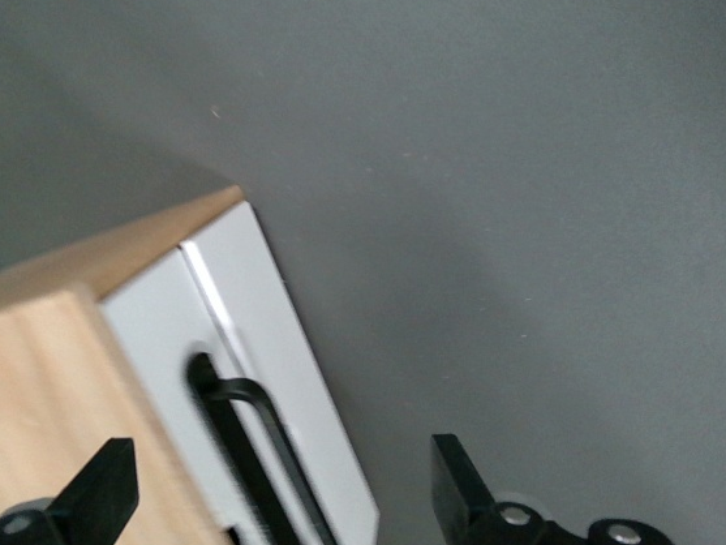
How far forward, along the gripper's axis, is the drawer at x=280, y=352 from the tips of the jaws in meters?
0.213 m forward.

Sideways move to line up with the drawer at x=280, y=352, please. Measure in meters.
For the drawer at x=280, y=352: 0.017 m to the left.

